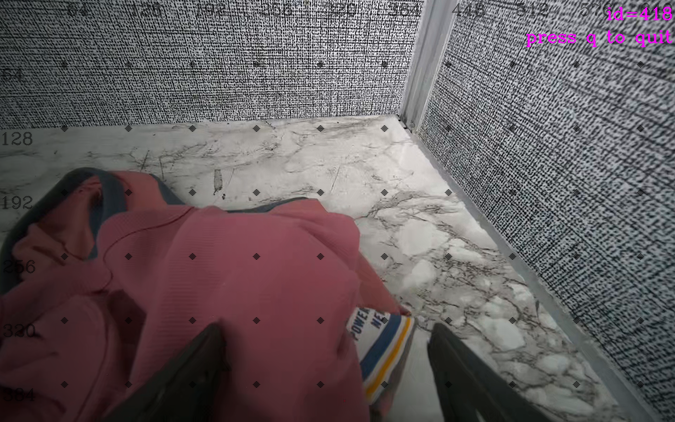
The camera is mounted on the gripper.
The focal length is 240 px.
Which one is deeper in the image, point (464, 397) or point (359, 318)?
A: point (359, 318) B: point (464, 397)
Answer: A
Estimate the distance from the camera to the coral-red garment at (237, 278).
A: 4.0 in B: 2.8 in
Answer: A
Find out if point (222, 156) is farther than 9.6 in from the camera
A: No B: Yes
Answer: B
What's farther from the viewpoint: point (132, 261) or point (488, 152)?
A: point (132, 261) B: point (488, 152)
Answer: B
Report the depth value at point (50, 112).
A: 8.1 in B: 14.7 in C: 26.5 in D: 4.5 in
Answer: B
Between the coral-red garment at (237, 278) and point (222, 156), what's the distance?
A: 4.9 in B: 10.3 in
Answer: B
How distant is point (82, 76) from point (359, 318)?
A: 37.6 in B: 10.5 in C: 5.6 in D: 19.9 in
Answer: D
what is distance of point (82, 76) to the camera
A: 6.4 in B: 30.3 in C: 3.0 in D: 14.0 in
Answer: D
